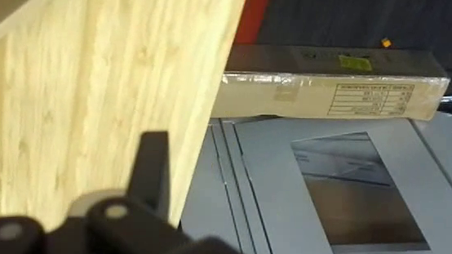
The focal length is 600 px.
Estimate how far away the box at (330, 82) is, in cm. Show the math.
Physical size ≈ 17.2 cm
Edge pixels: (330, 117), (331, 48)
Size in pixels = √((331 - 330)² + (117 - 48)²) = 69 px
Depth = focal length × physical size / size in pixels = 600 × 17.2 / 69 = 149.6 cm
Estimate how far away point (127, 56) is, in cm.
38.9
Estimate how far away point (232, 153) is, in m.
1.413
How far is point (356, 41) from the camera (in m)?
1.508
